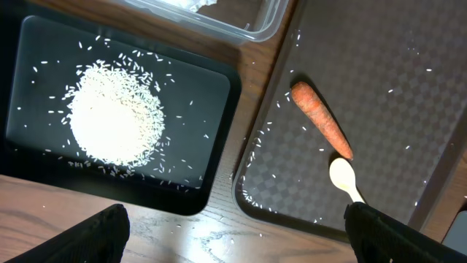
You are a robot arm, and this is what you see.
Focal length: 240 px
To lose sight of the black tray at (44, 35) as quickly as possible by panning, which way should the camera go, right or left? Right
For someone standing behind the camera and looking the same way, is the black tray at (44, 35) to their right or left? Left
